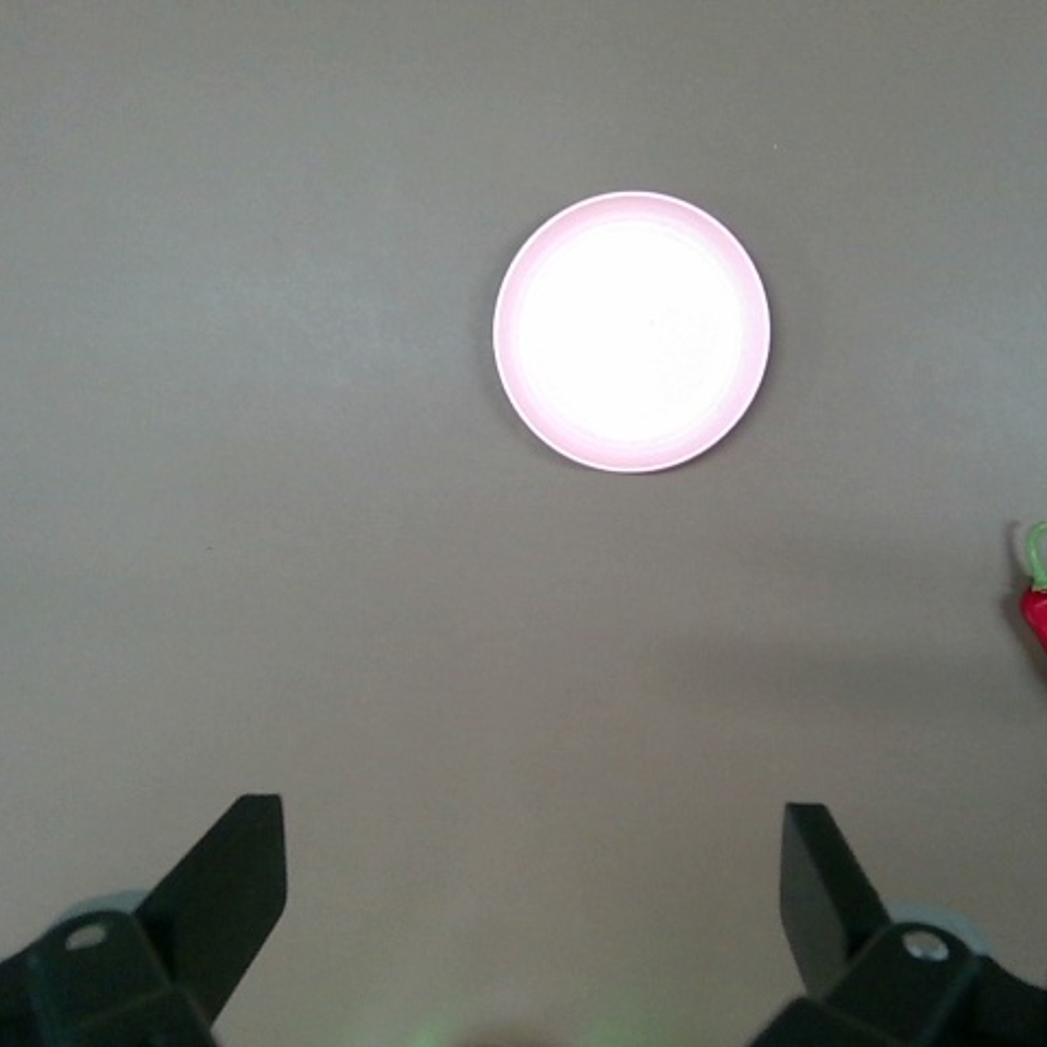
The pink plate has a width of 20.0 cm.
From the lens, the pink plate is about 62.3 cm away.
